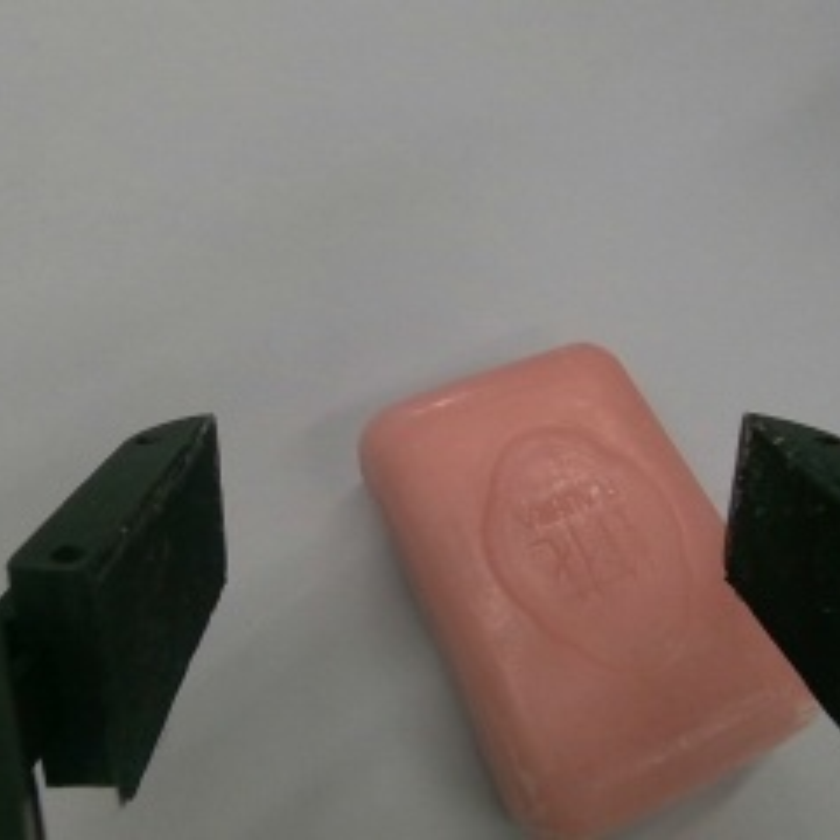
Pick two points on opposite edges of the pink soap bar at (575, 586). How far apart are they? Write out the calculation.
True span ≈ 7.4 cm
Opposite edges: (471, 378), (680, 794)
Apparent span = √((680 - 471)² + (794 - 378)²) = 466 px
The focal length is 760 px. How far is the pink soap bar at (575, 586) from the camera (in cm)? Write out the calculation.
Distance = focal length × true span / apparent span = 760 × 7.4 / 466 = 12.1 cm
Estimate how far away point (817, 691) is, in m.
0.082
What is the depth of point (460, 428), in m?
0.134
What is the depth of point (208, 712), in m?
0.137
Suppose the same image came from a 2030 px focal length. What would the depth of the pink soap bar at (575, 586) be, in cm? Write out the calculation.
Distance = focal length × true span / apparent span = 2030 × 7.4 / 466 = 32.2 cm
